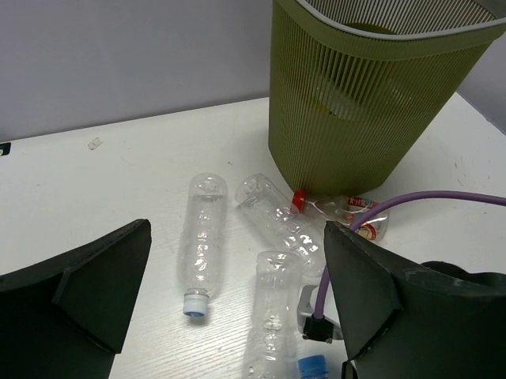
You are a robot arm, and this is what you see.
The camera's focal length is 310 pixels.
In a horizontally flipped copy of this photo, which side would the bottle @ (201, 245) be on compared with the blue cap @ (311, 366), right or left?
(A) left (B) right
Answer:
(B)
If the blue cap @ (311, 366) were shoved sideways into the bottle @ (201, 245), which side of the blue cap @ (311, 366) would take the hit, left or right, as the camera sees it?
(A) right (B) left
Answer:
(B)
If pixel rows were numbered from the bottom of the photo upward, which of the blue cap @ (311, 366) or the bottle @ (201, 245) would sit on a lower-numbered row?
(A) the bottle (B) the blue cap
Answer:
(B)
